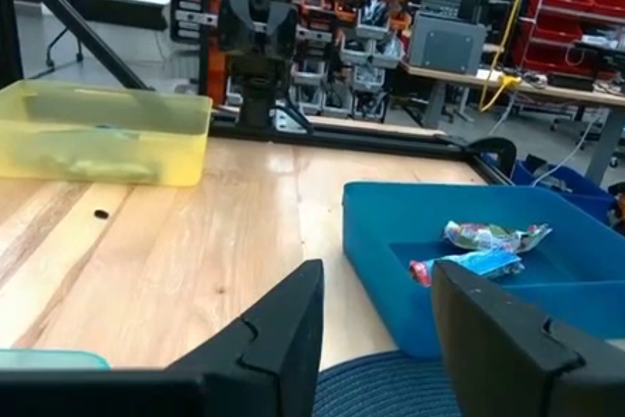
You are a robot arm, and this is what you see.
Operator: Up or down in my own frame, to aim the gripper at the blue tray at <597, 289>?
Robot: In the end effector's frame, the vertical direction toward the blue tray at <597, 289> is down.
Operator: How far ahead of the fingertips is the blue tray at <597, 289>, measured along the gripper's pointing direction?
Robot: Around 20.8 cm to go.
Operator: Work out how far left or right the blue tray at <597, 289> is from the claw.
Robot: For the blue tray at <597, 289>: 19.0 cm to the right.
